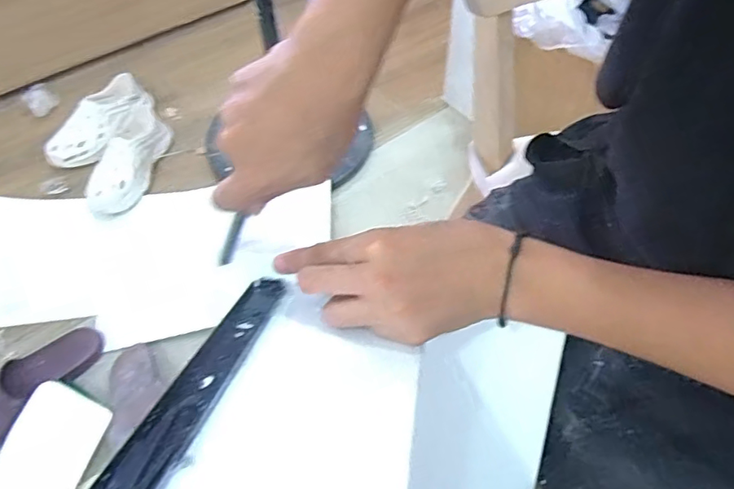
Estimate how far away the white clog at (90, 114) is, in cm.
125.5
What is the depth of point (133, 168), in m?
1.15
